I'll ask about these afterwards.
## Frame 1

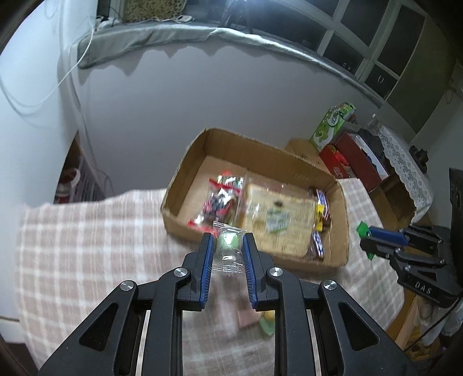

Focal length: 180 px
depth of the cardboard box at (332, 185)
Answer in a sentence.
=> The cardboard box at (332, 185) is at a depth of 11.5 in.
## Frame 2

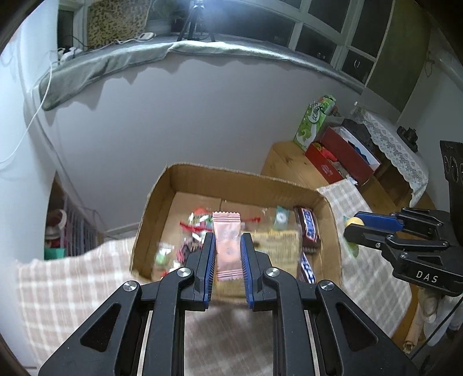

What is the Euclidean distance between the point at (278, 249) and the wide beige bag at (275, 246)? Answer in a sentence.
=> The actual distance between the point at (278, 249) and the wide beige bag at (275, 246) is close to 0.2 in.
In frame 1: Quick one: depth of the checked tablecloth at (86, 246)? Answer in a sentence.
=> As far as I can tell, the checked tablecloth at (86, 246) is 7.2 in from the camera.
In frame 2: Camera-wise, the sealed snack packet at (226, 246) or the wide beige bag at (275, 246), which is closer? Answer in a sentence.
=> The sealed snack packet at (226, 246) and the wide beige bag at (275, 246) differ in depth, and the closer of them is the sealed snack packet.
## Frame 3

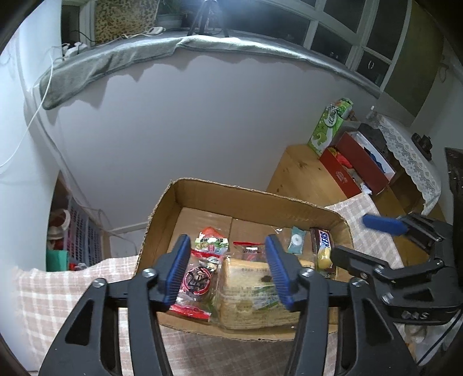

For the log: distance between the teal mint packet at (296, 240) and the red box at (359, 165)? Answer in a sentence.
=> A string stretched from the teal mint packet at (296, 240) to the red box at (359, 165) would measure 25.6 in.
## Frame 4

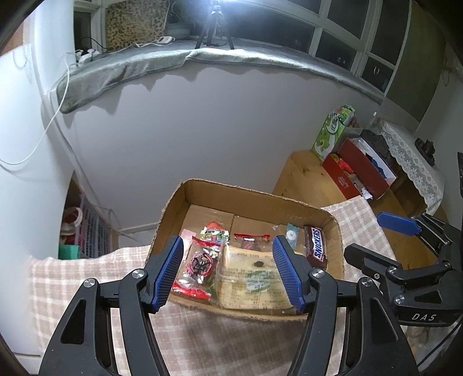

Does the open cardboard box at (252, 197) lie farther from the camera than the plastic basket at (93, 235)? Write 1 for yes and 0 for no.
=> 0
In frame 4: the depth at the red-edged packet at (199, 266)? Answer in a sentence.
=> The red-edged packet at (199, 266) is at a depth of 8.4 in.
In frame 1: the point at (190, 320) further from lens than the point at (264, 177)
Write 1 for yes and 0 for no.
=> 0
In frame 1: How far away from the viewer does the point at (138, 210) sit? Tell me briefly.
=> The point at (138, 210) sits 9.2 in from the camera.
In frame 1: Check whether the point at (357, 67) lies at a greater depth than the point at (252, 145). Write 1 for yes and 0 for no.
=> 1
